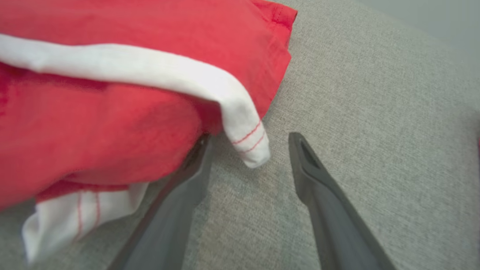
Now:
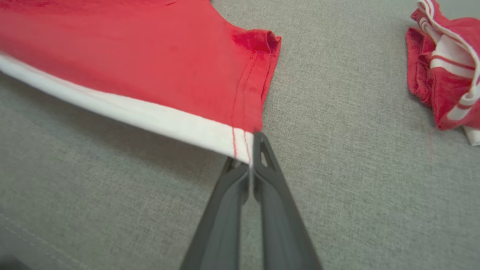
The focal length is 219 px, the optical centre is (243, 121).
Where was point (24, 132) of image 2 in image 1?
out of view
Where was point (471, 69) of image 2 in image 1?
out of view
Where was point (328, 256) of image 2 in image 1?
out of view
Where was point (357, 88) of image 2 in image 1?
[417, 238]
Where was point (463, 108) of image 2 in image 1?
out of view
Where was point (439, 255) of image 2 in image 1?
out of view
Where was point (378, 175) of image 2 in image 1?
out of view
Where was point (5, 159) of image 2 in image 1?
out of view
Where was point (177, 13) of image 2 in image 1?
hidden
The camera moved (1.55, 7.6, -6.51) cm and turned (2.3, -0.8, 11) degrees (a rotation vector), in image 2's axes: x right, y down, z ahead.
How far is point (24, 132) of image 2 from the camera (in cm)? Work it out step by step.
Match in image 1: out of view, so can't triangulate
Depth by eye ≈ 16.0 cm
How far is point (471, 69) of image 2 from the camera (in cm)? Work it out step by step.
Match in image 1: out of view, so can't triangulate
Depth by eye ≈ 15.7 cm
